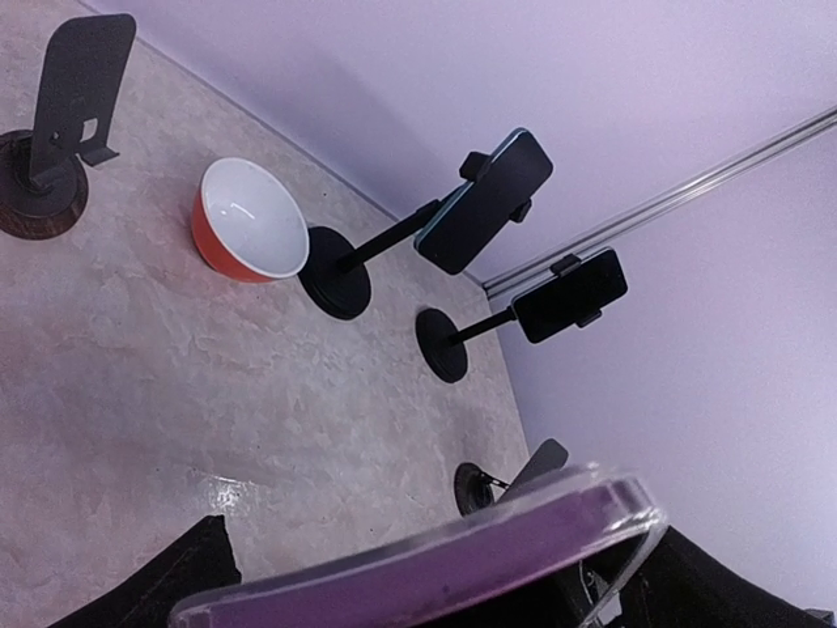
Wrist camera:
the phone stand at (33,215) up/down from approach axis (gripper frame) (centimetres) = up: 4.7
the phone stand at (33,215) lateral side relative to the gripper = left
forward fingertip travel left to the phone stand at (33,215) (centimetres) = 17.1
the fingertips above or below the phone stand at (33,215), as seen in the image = below
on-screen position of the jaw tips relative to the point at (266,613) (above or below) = above
